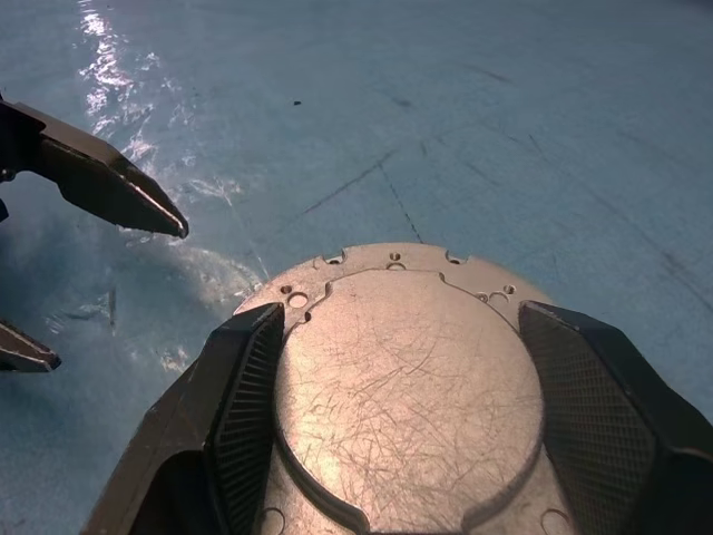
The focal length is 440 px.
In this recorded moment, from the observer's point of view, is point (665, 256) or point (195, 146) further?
point (195, 146)

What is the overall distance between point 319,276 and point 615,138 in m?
0.195

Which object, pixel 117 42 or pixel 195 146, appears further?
pixel 117 42

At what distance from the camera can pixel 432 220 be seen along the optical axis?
0.624 ft

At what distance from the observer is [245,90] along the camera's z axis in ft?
0.839

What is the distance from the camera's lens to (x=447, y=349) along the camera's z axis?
9.4cm

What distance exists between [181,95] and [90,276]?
5.22 inches

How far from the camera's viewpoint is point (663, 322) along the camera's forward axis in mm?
158

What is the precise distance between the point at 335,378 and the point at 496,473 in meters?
0.034

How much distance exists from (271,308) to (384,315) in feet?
0.085

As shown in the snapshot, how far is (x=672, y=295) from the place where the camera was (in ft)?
0.543

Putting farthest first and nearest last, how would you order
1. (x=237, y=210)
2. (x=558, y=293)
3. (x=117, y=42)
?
(x=117, y=42) → (x=237, y=210) → (x=558, y=293)

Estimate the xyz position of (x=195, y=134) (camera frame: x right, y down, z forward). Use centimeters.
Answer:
(-8.1, -7.0, 22.9)

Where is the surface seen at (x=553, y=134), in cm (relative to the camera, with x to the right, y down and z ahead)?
(10.5, -7.0, 22.9)

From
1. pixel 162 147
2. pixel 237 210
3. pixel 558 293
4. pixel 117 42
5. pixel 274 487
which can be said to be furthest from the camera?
pixel 117 42

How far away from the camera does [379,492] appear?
0.073 metres

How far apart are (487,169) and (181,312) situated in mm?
151

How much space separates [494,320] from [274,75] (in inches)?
8.86

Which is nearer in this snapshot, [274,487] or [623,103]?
[274,487]

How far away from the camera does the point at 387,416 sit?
0.083 metres

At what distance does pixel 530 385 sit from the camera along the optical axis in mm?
88

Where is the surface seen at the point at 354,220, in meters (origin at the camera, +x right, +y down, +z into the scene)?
(0.002, -0.021, 0.190)

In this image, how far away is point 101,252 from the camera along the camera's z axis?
17.7 centimetres
